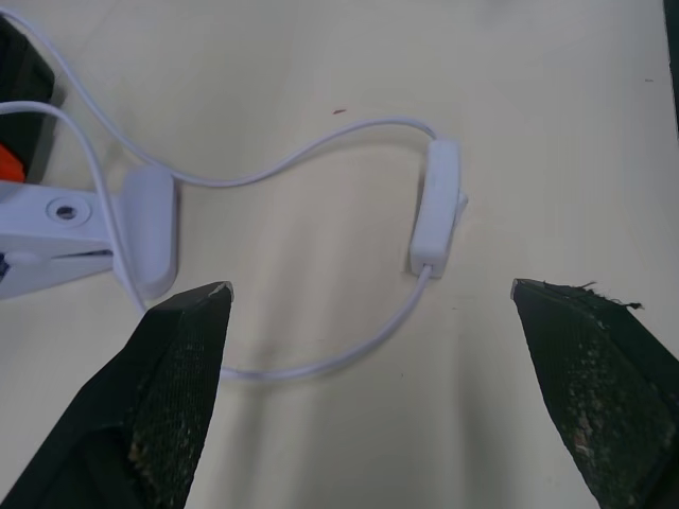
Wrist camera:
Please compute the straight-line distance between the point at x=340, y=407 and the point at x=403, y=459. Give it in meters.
About 0.030 m
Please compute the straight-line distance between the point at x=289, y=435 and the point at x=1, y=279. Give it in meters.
About 0.158 m
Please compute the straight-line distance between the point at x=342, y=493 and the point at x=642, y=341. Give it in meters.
About 0.117 m
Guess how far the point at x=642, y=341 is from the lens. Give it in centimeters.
About 6.7 cm
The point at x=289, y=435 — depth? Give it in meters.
About 0.160 m
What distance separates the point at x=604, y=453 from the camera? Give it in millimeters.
About 70 mm
